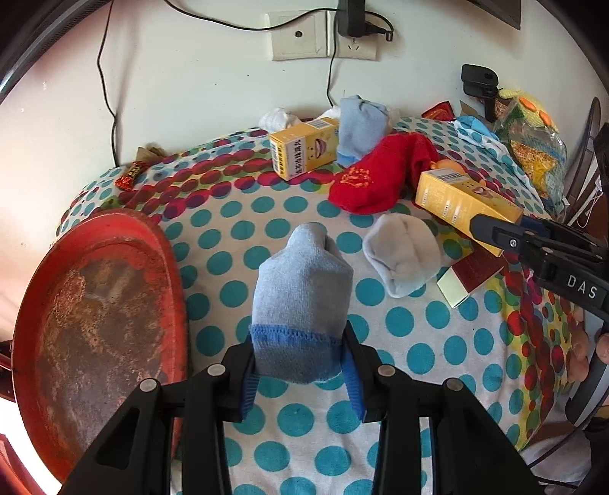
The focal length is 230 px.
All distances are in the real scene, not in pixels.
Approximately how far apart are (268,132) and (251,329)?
1.071 feet

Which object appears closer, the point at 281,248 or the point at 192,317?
the point at 192,317

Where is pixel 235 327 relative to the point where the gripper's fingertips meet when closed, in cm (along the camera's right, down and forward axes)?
(-4.9, 1.4, 3.8)

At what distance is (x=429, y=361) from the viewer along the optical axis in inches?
5.74

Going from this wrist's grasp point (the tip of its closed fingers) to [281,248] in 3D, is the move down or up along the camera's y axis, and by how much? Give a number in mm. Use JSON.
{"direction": "up", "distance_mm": 48}

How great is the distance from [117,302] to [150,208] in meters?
0.127

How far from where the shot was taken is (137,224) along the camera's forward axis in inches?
7.53

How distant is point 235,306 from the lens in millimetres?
178

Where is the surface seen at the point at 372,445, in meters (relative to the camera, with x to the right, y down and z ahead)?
(0.048, 0.123, 0.117)

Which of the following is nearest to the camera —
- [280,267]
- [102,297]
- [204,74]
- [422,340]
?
[280,267]

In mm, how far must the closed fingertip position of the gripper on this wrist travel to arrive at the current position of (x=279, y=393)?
57

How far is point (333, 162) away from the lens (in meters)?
0.271

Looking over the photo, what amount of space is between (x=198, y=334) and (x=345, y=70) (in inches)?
16.09

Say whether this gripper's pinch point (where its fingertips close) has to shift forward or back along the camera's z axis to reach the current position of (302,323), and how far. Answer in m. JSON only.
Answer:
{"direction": "back", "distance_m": 0.043}

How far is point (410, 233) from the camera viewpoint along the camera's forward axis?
152mm

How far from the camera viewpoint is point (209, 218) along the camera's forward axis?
22.9 cm

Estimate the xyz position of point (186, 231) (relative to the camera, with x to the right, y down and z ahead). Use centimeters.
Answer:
(-11.9, -3.3, 22.2)

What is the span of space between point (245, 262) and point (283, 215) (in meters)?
0.062

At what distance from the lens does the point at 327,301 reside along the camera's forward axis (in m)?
0.095

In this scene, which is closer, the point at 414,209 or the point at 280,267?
the point at 280,267

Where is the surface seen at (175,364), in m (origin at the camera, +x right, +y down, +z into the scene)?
(-0.075, 0.060, 0.116)

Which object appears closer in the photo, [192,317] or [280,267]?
[280,267]

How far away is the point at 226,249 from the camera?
0.207m

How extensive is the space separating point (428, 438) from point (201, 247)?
25.3cm

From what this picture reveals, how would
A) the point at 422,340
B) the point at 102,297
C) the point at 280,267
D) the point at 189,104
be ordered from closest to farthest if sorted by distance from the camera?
1. the point at 280,267
2. the point at 422,340
3. the point at 102,297
4. the point at 189,104

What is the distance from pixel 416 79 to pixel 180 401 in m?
0.521

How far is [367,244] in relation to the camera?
175mm
